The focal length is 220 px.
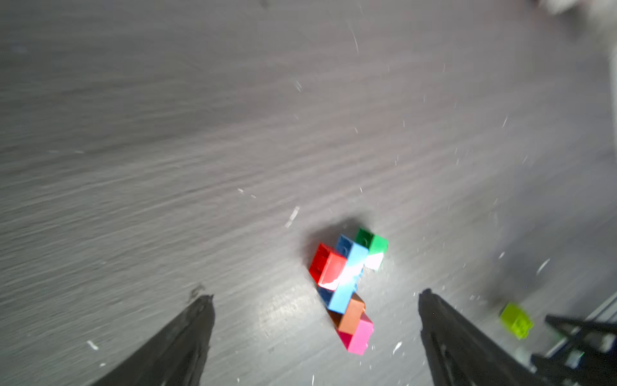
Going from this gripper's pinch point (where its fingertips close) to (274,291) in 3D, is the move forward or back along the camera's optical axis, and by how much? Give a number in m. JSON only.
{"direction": "forward", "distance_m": 0.120}

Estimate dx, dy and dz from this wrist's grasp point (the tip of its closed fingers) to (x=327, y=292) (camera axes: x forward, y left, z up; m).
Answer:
(0.114, -0.013, -0.046)

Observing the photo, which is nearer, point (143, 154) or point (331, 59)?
point (143, 154)

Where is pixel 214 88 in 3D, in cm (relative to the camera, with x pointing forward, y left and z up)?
(19.0, 8.8, 8.0)

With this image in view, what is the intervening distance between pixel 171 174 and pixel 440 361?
21.0 centimetres

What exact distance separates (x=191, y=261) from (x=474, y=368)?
20.1 centimetres

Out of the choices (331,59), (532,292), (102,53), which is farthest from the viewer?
(532,292)

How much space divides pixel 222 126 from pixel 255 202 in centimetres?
7.1

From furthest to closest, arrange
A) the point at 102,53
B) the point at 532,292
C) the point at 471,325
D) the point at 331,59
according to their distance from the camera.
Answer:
1. the point at 532,292
2. the point at 331,59
3. the point at 102,53
4. the point at 471,325

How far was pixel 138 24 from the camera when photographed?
0.562 ft

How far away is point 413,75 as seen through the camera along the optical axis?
257 mm

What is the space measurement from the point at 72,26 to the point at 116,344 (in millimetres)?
231

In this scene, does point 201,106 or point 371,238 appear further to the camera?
point 371,238

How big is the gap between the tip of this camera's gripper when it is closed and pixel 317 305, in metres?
0.152

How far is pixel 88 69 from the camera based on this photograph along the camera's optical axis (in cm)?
16.3

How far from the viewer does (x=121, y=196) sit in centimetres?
17.2

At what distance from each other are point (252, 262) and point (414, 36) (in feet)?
0.974

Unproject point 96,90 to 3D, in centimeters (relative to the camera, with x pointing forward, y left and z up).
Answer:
(16.5, 16.7, 6.8)

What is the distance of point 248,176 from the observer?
202 mm

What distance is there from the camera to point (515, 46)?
0.310m

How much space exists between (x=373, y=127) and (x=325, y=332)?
21.7cm

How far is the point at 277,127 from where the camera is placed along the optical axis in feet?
0.686

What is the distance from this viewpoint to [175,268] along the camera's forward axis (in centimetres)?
18.6

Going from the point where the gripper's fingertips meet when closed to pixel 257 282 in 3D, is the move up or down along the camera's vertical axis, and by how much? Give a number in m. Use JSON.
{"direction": "down", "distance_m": 0.037}

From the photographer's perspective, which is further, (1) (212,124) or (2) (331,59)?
(2) (331,59)

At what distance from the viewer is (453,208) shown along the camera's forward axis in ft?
0.940

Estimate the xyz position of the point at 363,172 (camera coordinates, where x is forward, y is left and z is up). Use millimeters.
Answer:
(242, -56, 14)
